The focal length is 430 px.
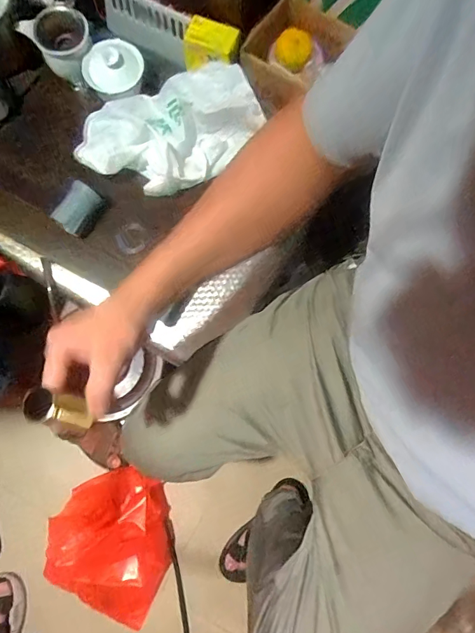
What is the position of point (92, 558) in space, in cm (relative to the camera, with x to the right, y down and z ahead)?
(-29.4, 49.1, 84.5)

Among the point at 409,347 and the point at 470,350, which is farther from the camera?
the point at 409,347

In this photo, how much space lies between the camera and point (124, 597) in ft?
3.117

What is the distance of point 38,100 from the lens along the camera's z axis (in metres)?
0.657

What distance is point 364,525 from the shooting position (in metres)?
0.532

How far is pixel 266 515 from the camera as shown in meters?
0.912

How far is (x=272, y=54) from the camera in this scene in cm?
61.8

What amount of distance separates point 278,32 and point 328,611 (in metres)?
0.759

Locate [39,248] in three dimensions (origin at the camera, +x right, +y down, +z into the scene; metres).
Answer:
(-0.288, -0.098, 0.624)

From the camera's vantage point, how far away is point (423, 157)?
29.6 cm

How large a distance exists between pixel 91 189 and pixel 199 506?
728 mm

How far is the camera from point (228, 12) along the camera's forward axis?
60.0 centimetres

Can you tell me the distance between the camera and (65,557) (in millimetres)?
835

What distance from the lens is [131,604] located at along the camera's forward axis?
95.9cm

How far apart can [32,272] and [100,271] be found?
0.120 m

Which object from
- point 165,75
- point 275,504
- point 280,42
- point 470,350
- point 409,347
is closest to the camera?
point 470,350

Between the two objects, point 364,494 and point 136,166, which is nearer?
point 364,494

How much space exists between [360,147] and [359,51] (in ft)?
0.222

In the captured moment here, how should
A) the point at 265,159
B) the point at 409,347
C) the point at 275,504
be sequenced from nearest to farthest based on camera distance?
the point at 409,347, the point at 265,159, the point at 275,504

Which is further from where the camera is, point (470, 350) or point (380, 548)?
point (380, 548)

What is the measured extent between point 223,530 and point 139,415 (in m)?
0.554

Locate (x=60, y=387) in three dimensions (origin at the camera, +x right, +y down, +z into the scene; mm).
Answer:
(-152, 62, 363)

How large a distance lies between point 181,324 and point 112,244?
0.157 m
